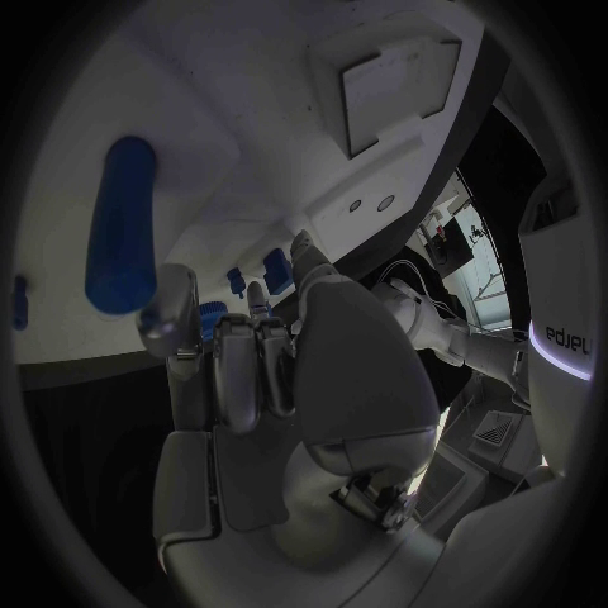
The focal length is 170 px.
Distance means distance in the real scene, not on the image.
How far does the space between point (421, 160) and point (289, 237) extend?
0.14 m

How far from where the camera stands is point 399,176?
0.13 m

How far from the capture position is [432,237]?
130.9cm

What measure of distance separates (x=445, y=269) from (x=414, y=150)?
175.9 centimetres

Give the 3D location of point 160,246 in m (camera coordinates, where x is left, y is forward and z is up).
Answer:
(0.065, 0.062, 0.021)

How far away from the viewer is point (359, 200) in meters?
0.13

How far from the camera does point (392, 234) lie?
323 millimetres

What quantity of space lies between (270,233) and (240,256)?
1.15 inches

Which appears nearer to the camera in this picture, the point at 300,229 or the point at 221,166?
the point at 221,166

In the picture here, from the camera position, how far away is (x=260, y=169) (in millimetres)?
75

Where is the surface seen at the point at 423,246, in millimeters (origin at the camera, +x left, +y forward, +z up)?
(-1162, 1317, 432)

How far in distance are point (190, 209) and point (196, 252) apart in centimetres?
4.6

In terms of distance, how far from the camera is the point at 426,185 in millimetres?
193

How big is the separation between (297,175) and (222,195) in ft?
0.14

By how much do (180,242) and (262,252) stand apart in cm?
6.5

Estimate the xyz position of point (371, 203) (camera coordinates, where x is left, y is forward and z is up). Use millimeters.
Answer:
(-69, 145, 77)

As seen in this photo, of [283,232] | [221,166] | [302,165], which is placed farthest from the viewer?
[283,232]

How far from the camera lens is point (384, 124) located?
58mm

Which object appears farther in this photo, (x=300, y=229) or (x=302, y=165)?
(x=300, y=229)

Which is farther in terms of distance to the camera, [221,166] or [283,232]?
[283,232]

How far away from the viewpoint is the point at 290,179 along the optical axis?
9.1 centimetres

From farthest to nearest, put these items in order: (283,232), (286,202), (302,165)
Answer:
(283,232) > (286,202) > (302,165)

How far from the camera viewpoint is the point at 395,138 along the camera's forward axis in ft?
0.29
